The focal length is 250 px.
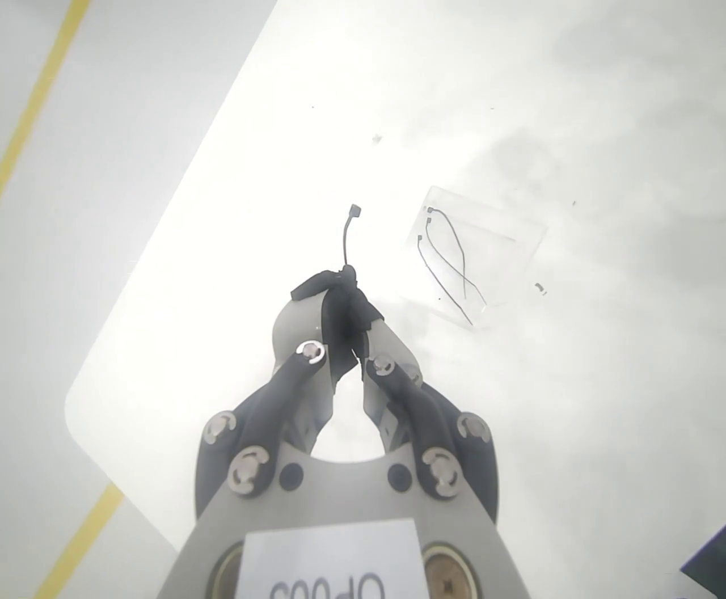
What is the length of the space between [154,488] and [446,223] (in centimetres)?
47.0

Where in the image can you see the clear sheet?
[510, 237]

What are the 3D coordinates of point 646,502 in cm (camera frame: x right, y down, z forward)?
(24.6, 17.0, 20.9)

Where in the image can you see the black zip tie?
(355, 211)

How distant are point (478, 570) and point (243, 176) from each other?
343 mm

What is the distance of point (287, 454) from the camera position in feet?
0.212

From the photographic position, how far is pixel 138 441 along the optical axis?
329 mm

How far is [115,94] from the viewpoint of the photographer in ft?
3.194

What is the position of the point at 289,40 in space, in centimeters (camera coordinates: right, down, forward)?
(-6.5, -28.2, 27.8)

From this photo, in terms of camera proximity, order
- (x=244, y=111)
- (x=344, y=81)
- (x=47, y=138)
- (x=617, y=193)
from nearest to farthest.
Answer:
(x=617, y=193)
(x=344, y=81)
(x=244, y=111)
(x=47, y=138)

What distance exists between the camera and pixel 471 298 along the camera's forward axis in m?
0.238

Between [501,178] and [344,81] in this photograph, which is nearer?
[501,178]

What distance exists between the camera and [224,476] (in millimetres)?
63

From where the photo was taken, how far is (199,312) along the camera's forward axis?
308 millimetres

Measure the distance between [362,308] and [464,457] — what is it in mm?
68

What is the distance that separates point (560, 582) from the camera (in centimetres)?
22.2

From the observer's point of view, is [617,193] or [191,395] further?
[191,395]

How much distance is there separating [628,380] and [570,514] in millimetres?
126

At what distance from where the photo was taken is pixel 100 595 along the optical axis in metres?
0.926
